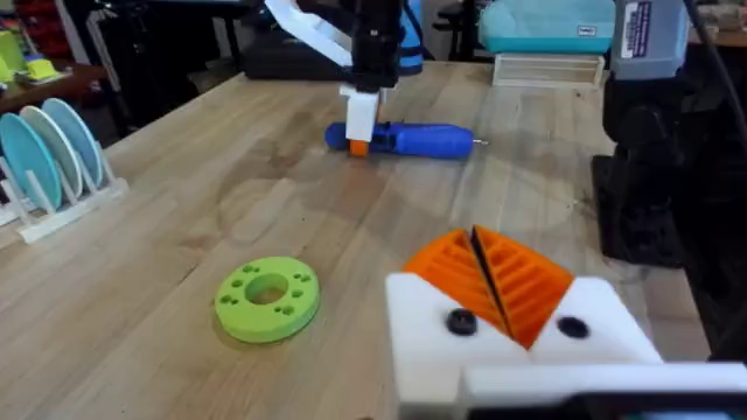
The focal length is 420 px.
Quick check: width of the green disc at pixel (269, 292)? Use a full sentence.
The breadth of the green disc at pixel (269, 292) is about 8.5 cm.
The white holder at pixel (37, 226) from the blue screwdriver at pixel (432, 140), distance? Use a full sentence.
The distance from the white holder at pixel (37, 226) to the blue screwdriver at pixel (432, 140) is 47.6 cm.
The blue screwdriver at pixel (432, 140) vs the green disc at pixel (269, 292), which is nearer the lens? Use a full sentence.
In the comparison between the blue screwdriver at pixel (432, 140) and the green disc at pixel (269, 292), the closer to the camera is the green disc.
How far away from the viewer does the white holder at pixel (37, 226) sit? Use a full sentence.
Along the camera's viewing axis, the white holder at pixel (37, 226) is 47.6 cm out.
